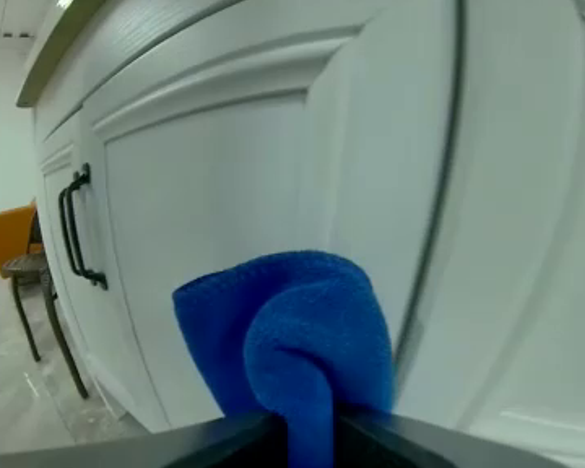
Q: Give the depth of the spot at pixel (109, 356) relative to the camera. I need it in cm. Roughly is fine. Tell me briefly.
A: 33 cm from the camera.
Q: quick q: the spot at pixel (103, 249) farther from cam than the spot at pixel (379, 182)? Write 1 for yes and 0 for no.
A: 1
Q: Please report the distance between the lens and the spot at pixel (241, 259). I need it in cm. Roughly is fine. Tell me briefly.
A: 13 cm from the camera.
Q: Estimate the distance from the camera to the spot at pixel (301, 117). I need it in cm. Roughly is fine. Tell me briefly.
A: About 10 cm.
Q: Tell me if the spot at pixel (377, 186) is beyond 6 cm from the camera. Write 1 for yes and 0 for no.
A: 1
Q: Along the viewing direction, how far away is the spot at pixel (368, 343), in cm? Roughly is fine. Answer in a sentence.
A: I'd say 9 cm.
